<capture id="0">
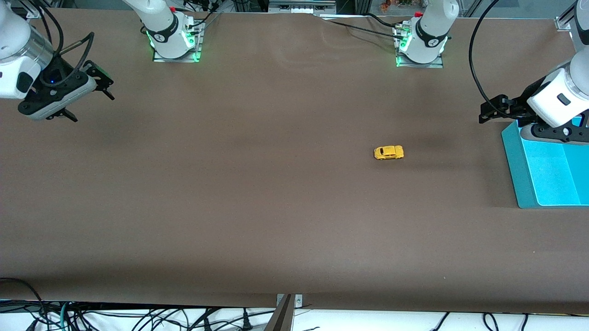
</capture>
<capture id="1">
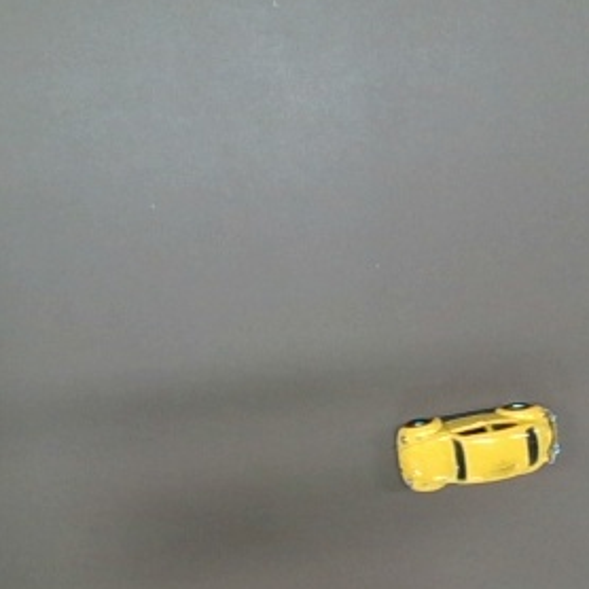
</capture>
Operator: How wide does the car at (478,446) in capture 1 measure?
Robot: Approx. 1.8 inches
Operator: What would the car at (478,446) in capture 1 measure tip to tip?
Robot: Approx. 4.2 inches
